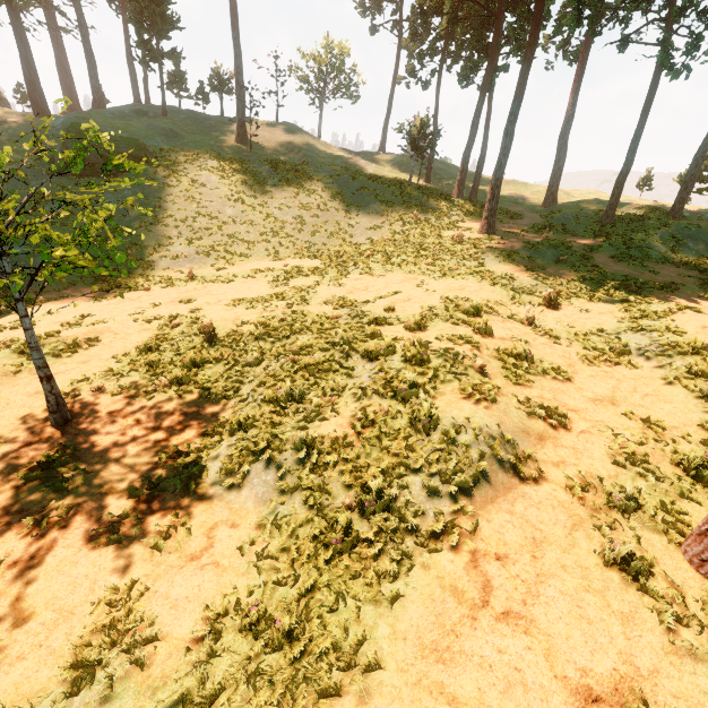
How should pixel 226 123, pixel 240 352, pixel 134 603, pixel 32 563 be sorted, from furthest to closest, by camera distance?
pixel 226 123
pixel 240 352
pixel 32 563
pixel 134 603

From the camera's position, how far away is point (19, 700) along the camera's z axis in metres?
4.21

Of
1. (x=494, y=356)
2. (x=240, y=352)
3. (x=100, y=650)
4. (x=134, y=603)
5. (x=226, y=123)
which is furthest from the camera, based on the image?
(x=226, y=123)

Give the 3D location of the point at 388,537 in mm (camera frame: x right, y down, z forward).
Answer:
(538, 2861, 5637)

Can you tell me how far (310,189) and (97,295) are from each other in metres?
17.8

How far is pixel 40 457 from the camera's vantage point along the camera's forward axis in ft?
26.5

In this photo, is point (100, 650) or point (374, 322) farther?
point (374, 322)

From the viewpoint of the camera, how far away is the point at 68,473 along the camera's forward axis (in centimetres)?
762

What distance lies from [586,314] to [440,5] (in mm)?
36583

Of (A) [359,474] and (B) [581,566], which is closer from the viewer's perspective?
(B) [581,566]

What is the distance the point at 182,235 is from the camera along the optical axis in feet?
77.6

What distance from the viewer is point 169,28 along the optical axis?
120 ft

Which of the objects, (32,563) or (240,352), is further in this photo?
(240,352)

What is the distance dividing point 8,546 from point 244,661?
4.90m

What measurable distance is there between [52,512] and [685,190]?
3690 cm

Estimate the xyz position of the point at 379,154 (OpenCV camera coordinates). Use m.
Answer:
(3.62, -28.33, 51.34)

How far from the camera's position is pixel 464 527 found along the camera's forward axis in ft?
18.5

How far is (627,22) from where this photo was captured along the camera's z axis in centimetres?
2404

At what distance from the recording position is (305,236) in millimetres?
25530

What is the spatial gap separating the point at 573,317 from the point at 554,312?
0.70 meters

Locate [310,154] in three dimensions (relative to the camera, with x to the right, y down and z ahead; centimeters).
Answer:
(-427, -1962, 3556)

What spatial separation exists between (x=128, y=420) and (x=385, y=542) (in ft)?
24.1

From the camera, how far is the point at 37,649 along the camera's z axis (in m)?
4.67
